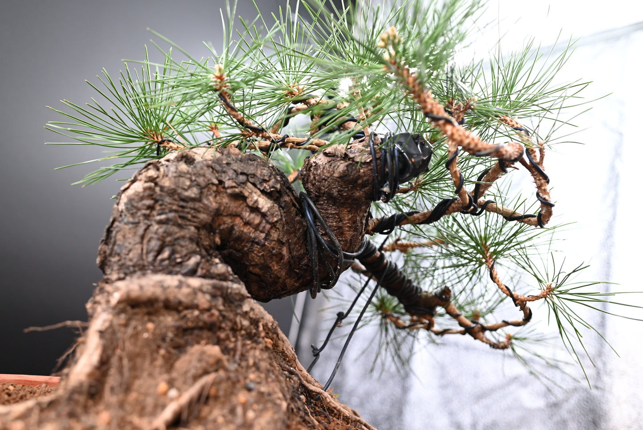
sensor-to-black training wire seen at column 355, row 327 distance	11 inches.
